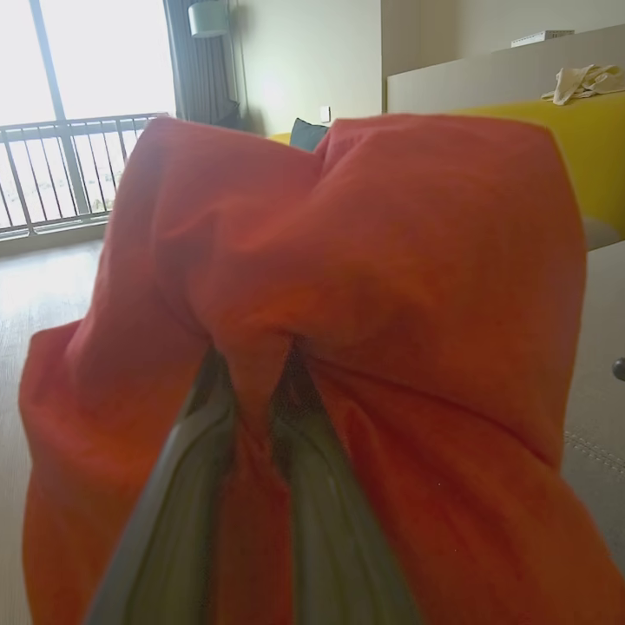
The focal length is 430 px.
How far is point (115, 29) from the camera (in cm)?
303.2
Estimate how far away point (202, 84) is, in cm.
325.6
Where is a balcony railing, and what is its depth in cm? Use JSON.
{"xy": [23, 176], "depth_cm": 298.9}
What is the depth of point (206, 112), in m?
3.31
